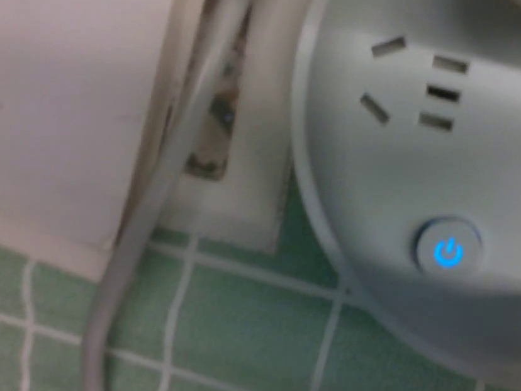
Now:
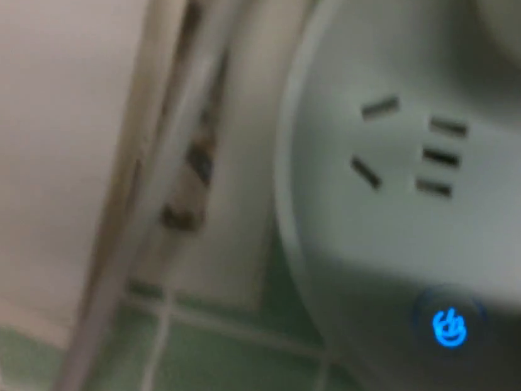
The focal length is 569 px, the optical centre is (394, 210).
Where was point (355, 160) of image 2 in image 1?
[365, 97]
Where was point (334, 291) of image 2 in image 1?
[345, 222]
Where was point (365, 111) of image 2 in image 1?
[374, 49]
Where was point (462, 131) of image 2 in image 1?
[463, 67]
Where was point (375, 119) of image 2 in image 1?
[384, 56]
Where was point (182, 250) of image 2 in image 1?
[206, 195]
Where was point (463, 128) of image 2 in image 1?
[464, 64]
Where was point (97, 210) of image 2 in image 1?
[133, 142]
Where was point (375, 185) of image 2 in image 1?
[383, 120]
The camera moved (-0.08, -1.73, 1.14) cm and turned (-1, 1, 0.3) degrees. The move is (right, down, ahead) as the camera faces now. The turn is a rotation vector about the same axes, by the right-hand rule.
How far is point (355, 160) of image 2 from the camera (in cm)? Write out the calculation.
Match in image 1: (365, 97)
Lens distortion: small
Corrected for the turn = (365, 97) rotated by (1, -1, -0.3) degrees = (354, 87)
Shift in y = 87 - 160 = -73 px
Pixels from centre = 87 - 210 = -123 px
Depth = (focal length × move down - pixels from centre × move ahead) / shift = (569 × (-1.73) - (-123) × 1.14) / (-73) = (-984.37 - (-140.22)) / (-73) = -844.15 / (-73) = 11.6 cm
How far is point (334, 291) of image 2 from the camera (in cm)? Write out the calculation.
Match in image 1: (345, 222)
Lens distortion: small
Corrected for the turn = (345, 222) rotated by (1, -1, -0.3) degrees = (335, 212)
Shift in y = 212 - 291 = -79 px
Pixels from centre = 212 - 210 = 2 px
Depth = (focal length × move down - pixels from centre × move ahead) / shift = (569 × (-1.73) - 2 × 1.14) / (-79) = (-984.37 - 2.28) / (-79) = -986.65 / (-79) = 12.5 cm
